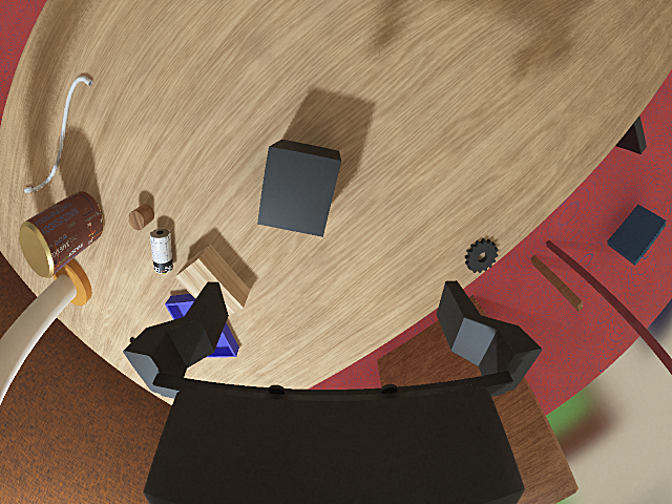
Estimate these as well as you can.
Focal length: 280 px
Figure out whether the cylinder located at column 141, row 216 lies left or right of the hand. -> left
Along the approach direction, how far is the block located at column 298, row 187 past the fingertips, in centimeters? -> ~11cm
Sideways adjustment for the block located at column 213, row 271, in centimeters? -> left: 13cm
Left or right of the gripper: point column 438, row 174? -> right
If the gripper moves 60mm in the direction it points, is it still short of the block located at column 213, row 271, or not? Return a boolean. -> true
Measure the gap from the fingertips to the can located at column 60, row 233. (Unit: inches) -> ~13in
